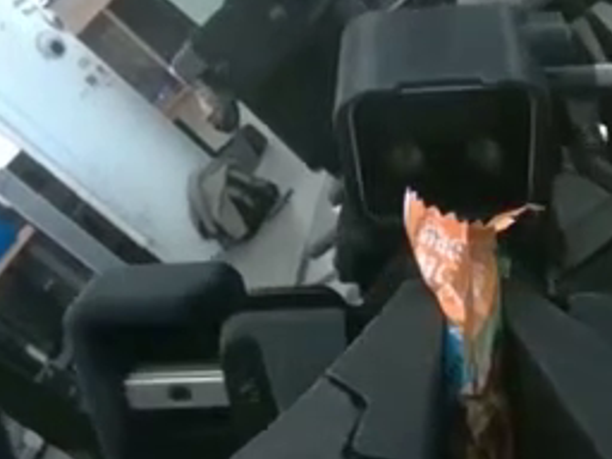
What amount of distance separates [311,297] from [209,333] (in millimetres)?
28

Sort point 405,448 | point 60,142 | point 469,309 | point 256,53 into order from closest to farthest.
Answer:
point 405,448
point 469,309
point 256,53
point 60,142

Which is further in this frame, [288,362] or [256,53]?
[256,53]

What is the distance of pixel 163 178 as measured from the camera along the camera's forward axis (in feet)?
14.146

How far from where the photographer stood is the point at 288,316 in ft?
0.611

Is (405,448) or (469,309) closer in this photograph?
(405,448)

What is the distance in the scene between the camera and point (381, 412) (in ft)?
0.225

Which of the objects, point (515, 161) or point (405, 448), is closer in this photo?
point (405, 448)

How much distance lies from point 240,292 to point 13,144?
4.187 metres

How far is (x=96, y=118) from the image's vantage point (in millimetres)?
4200

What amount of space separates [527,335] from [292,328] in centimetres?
10.4

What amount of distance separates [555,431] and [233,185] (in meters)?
4.146

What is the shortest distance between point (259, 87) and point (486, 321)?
0.621 ft

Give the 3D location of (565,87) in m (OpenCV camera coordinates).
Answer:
(0.064, -0.035, 0.185)

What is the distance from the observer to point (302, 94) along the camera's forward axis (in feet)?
0.882

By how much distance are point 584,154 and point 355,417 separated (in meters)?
0.151

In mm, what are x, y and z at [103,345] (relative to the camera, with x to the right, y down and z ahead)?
(-49, 28, 200)

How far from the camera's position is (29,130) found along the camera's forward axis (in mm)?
4094

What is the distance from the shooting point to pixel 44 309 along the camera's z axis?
3.965 metres

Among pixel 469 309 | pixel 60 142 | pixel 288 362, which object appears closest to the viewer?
pixel 469 309

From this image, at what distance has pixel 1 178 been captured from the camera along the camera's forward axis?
13.386 feet

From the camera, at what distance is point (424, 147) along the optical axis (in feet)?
0.618

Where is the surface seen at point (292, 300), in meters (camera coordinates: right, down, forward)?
(-0.003, 0.017, 0.197)
